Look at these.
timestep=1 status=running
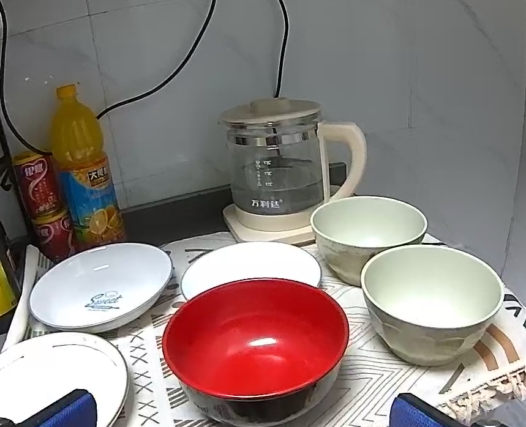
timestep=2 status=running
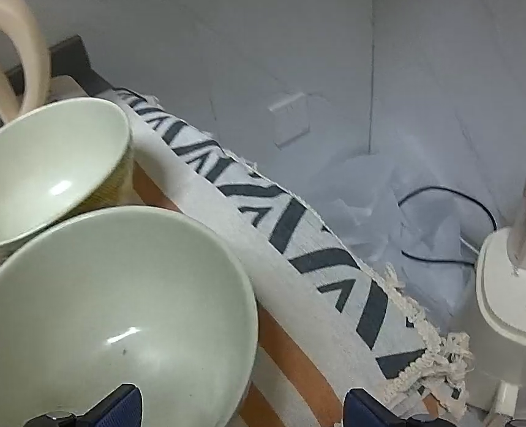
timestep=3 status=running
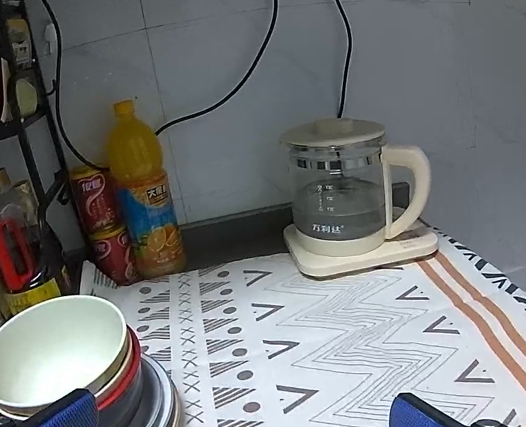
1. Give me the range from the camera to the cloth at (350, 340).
Approx. 53.0 centimeters.
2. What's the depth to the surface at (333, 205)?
Approx. 63.5 centimeters.
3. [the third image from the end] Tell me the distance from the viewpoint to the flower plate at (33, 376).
Approx. 44.9 centimeters.
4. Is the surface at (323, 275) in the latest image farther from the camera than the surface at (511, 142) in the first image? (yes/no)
No.
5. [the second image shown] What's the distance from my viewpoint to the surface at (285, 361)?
Approx. 24.5 centimeters.
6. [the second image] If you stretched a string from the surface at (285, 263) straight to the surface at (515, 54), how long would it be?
Approx. 62.4 centimeters.
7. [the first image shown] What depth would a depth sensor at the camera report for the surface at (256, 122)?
Approx. 62.7 centimeters.
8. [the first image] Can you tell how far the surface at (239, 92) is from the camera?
Approx. 78.8 centimeters.
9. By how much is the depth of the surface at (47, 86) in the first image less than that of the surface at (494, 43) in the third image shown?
13.1 centimeters.
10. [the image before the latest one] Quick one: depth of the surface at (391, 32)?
Approx. 85.3 centimeters.
